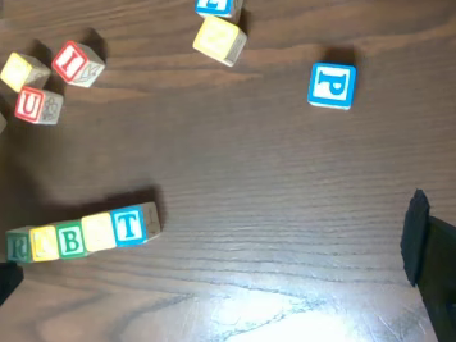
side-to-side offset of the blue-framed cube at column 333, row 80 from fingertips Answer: Something like 105 mm right.
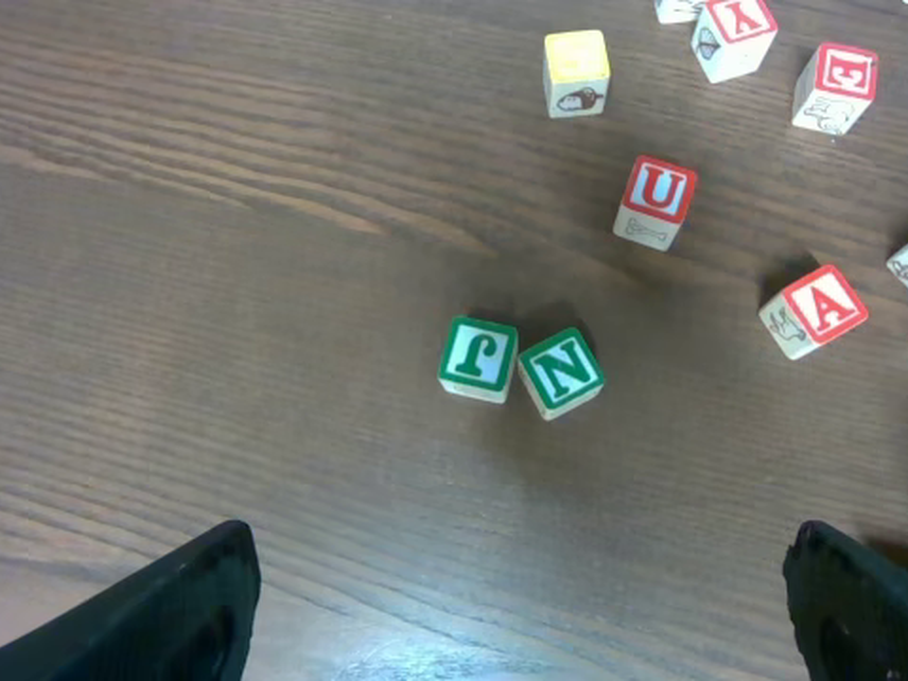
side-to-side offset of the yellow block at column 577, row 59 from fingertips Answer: Something like 31 mm right.
